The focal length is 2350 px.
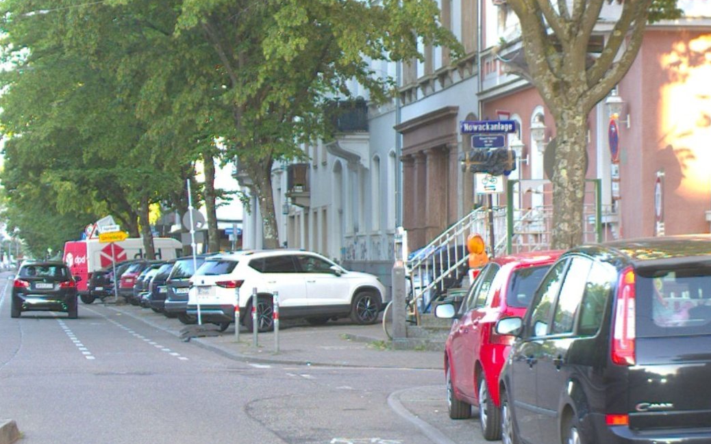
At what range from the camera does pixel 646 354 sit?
12.8 metres

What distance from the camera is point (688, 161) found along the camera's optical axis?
3486 cm

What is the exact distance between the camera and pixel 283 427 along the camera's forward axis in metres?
21.1

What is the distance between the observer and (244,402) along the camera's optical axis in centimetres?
2418

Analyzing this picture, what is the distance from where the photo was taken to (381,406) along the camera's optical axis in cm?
2396

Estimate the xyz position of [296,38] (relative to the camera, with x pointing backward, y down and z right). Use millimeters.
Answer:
(-44440, -3444, -1113)

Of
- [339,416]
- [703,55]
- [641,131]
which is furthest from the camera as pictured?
[703,55]

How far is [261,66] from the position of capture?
4879cm

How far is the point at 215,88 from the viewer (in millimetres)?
48507

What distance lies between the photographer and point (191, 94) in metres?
52.7

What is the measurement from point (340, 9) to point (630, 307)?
108 ft

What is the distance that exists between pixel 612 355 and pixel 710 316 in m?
0.62

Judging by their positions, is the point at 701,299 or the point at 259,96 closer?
the point at 701,299

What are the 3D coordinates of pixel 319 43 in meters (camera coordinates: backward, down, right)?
(-44.23, -3.33, -0.68)

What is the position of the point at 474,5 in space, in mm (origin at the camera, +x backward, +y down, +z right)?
(-55186, -5049, 2783)

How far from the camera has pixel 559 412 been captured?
14.4 meters

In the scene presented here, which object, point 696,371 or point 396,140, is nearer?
point 696,371

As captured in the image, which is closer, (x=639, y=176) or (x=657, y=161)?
(x=639, y=176)

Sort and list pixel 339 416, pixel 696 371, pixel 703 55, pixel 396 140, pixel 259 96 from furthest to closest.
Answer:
pixel 396 140 > pixel 259 96 > pixel 703 55 > pixel 339 416 > pixel 696 371

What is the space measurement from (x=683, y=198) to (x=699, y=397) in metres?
16.9

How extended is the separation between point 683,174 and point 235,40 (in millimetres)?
22003

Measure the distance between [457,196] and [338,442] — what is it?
123 ft

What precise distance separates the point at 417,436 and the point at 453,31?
90.9 feet
